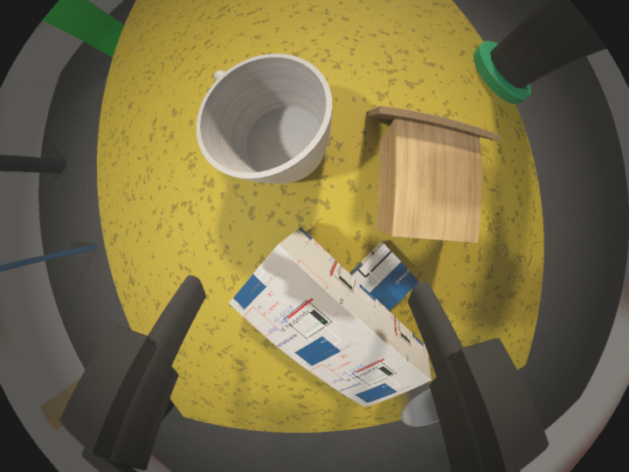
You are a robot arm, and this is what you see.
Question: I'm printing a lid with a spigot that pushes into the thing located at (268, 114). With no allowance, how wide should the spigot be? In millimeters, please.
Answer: 84 mm

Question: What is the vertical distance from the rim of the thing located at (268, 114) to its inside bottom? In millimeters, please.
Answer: 70 mm

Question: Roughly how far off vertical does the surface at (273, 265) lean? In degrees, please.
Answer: 75 deg

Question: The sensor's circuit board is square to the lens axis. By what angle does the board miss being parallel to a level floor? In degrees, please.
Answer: 8 deg

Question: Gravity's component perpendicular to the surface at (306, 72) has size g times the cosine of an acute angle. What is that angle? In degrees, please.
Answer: 88 deg

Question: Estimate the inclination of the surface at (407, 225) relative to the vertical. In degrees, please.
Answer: 90 deg

